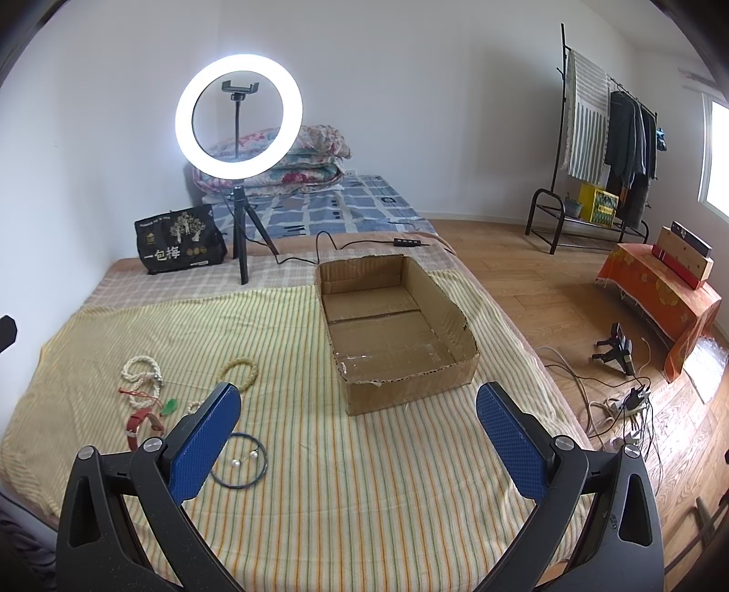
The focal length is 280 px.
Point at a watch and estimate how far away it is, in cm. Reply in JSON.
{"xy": [142, 414], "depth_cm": 23.2}
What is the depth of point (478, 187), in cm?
176.7
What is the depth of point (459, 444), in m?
0.27
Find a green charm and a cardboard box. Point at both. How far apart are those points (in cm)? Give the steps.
Green charm: at (171, 405), depth ≈ 29.1 cm
Cardboard box: at (403, 344), depth ≈ 39.5 cm
Difference across the image ≈ 32.1 cm
Depth difference = 39.5 − 29.1 = 10.4 cm
Straight-line distance = √(difference across the image² + depth difference²) = √(32.1² + 10.4²) = 33.7 cm
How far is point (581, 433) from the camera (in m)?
0.26
